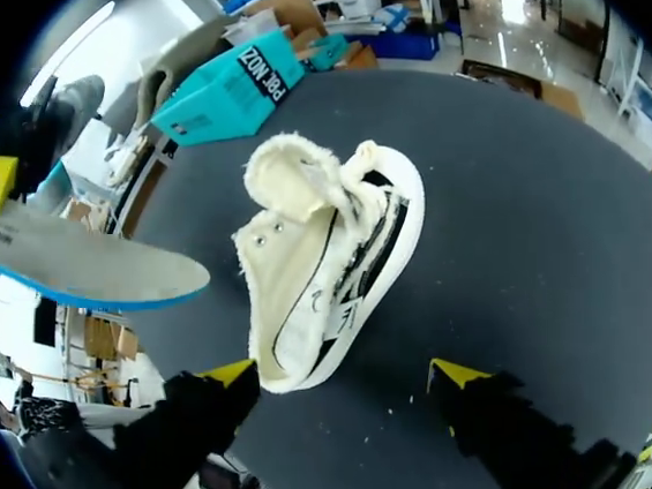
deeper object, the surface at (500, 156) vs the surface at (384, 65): The surface at (384, 65).
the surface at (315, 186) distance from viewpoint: 0.179 m.
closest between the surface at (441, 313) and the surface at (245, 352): The surface at (441, 313).
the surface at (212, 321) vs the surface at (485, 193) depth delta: 0.082 m.
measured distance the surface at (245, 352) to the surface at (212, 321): 0.075 m.
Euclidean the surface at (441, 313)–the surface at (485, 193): 0.140 m.
